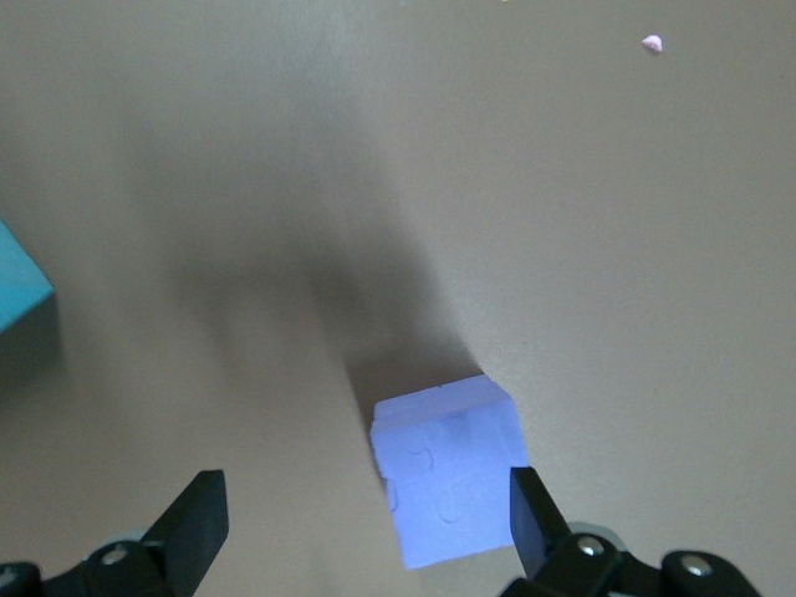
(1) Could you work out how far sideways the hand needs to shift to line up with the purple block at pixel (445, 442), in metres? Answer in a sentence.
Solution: I need to move sideways to line up with the purple block at pixel (445, 442), and the move is 0.029 m right.
